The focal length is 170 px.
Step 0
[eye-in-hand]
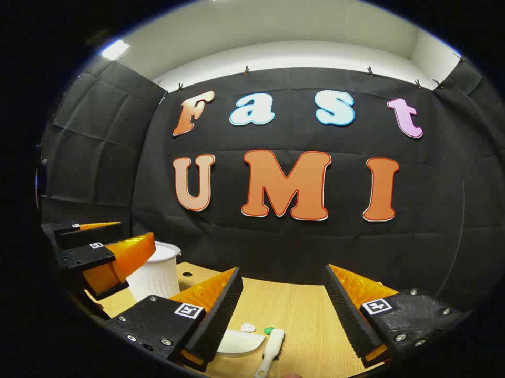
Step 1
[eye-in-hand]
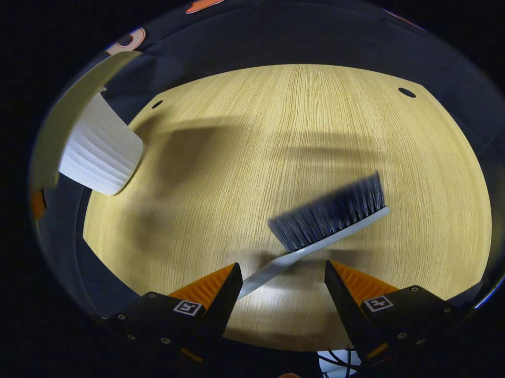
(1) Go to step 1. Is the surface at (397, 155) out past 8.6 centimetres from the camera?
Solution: Yes.
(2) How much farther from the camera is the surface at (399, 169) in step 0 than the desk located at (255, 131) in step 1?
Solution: 25.7 centimetres.
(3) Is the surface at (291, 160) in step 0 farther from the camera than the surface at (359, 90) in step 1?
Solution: Yes.
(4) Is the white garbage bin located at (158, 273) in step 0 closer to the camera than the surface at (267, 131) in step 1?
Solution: No.
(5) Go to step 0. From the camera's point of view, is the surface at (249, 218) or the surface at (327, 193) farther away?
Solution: The surface at (249, 218).
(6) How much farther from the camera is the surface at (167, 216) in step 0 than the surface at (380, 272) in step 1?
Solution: 76.9 centimetres.
